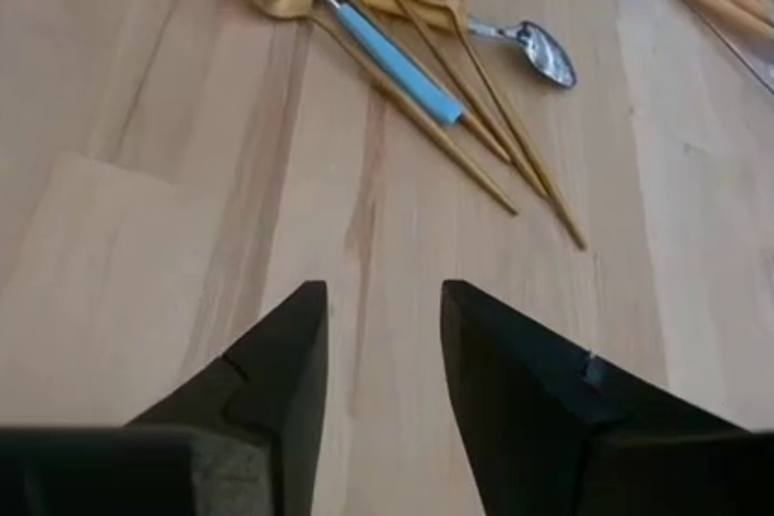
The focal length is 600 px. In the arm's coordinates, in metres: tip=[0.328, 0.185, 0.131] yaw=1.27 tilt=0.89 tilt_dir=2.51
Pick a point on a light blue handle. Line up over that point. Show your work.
Light blue handle: pixel (442, 106)
Where the gripper would land: (220, 402)
Offset right in the image ≈ 0.105 m
Offset up in the image ≈ 0.156 m
Image right, in the arm's axes = (cos(yaw), sin(yaw)) = (cos(1.27), sin(1.27)) = (0.296, 0.955)
Image up, in the arm's axes = (-sin(yaw), cos(yaw)) = (-0.955, 0.296)
Move = offset right * image right + offset up * image up = 0.105 * (0.296, 0.955) + 0.156 * (-0.955, 0.296) = (-0.118, 0.146) m
New position = tip + move = (0.328, 0.185) + (-0.118, 0.146) = (0.210, 0.331) m
Distance to move = sqrt((-0.118)^2 + 0.146^2) = 0.188 m
Lined up before the move (within 0.02 m)? 0.188 >= 0.02, so no
